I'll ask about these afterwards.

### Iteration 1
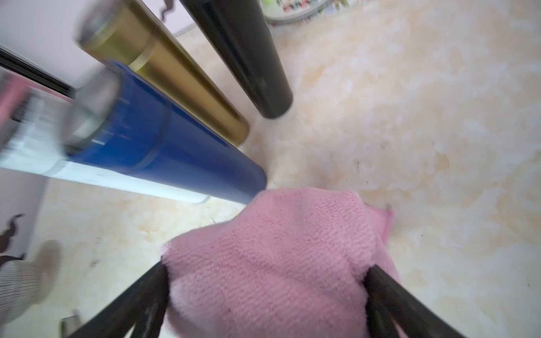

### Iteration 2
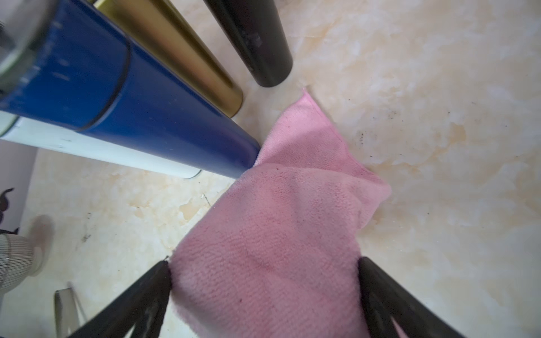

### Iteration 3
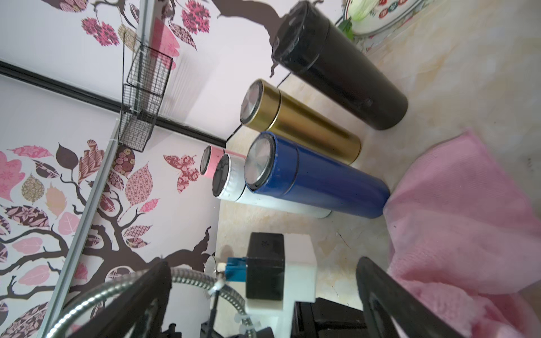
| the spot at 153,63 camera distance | 622 millimeters |
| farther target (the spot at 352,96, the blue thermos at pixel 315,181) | the spot at 352,96 |
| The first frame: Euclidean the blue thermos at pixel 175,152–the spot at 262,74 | 150 millimeters |
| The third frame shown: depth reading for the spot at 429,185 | 253 millimeters |
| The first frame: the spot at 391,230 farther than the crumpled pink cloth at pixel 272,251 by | 138 millimeters |
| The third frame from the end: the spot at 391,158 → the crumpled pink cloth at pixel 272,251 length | 230 millimeters |
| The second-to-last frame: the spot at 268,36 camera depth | 216 millimeters |
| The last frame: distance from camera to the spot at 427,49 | 297 millimeters |
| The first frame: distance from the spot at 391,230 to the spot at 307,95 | 215 millimeters |
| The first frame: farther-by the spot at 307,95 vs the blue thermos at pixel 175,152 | 173 millimeters |
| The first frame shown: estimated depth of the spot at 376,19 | 306 millimeters |
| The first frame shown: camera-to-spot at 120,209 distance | 401 millimeters |
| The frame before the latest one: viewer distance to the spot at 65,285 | 377 millimeters |
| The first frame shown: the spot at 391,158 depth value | 244 millimeters |
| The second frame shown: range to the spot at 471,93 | 203 millimeters |
